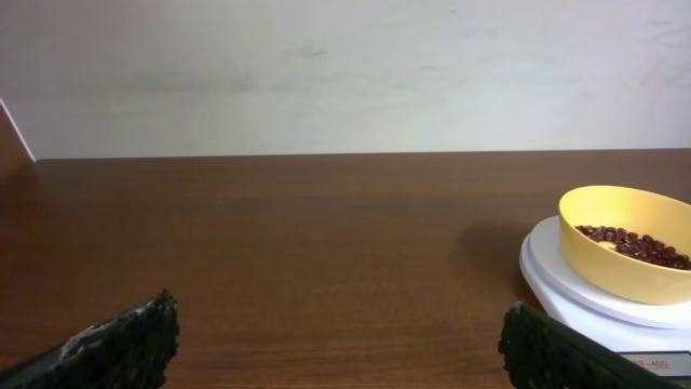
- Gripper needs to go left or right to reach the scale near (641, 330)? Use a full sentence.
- The side of the gripper that the scale near (641, 330) is on is the right.
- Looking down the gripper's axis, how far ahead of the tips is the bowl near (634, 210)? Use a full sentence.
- In the gripper's forward direction, the gap from the tips to the bowl near (634, 210) measures 21.5 cm.
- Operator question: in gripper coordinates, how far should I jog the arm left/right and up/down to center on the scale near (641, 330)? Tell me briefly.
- Move 22.4 cm right and 13.4 cm down.
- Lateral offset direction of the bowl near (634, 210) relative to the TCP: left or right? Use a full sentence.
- To bring the tool in line with the bowl near (634, 210), nudge it right.
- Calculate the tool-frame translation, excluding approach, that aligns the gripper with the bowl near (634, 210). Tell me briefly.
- Move 26.9 cm right and 8.3 cm down.
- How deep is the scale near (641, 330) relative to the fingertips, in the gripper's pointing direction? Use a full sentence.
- The forward distance from the fingertips along the gripper's axis to the scale near (641, 330) is 12.0 cm.
